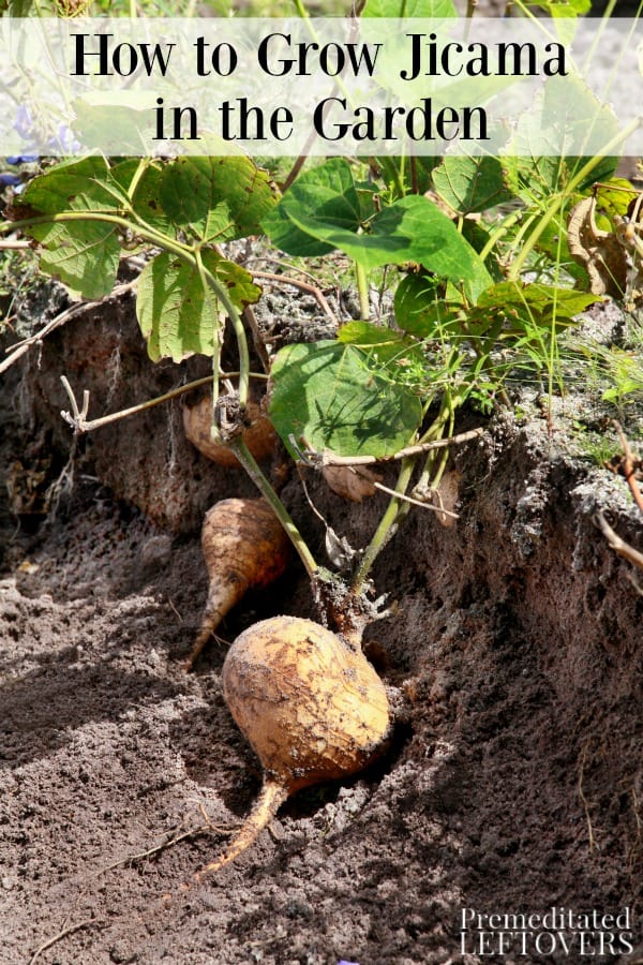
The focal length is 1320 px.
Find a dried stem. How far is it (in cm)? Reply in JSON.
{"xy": [114, 417], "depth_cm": 100.7}
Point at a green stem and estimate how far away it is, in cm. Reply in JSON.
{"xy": [274, 504], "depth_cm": 96.5}
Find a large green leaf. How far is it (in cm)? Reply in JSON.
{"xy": [406, 240], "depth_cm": 82.0}
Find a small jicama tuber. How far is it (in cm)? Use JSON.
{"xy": [299, 713], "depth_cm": 87.2}
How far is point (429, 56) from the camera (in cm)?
92.1
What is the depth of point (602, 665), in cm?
81.9
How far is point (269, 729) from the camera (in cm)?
87.9
